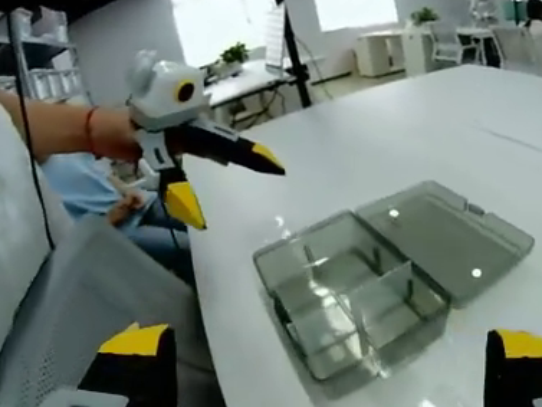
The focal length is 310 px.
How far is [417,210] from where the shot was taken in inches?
12.15

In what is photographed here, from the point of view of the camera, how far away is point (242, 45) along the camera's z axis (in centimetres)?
314.3

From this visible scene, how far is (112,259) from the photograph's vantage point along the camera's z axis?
0.920ft

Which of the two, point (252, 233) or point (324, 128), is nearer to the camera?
point (252, 233)

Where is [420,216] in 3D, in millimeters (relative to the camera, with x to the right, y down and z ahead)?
(160, 15, 299)

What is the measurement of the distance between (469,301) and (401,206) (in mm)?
154

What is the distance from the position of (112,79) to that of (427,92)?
492.6cm

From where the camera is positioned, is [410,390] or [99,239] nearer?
[410,390]

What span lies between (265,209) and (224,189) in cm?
13.7

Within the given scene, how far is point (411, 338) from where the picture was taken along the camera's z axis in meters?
0.183

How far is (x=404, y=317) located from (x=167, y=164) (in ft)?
0.836

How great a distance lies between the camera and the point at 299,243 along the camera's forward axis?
31.1 cm

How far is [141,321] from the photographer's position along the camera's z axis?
26.9 centimetres

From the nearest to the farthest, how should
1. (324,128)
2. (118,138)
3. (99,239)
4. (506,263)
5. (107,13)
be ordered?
(506,263), (99,239), (118,138), (324,128), (107,13)

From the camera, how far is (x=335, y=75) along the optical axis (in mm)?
4854

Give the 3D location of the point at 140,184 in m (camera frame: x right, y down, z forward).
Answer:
(-0.612, -0.082, 1.324)

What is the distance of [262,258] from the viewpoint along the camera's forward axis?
0.989 ft

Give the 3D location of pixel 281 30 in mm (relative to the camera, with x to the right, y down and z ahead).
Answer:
(10, -529, 834)

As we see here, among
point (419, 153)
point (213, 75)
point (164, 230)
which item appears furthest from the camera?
point (213, 75)

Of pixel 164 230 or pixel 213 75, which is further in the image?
pixel 213 75

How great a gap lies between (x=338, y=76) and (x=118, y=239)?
5253 millimetres

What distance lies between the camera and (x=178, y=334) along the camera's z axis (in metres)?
0.294

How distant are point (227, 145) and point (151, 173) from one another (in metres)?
0.099
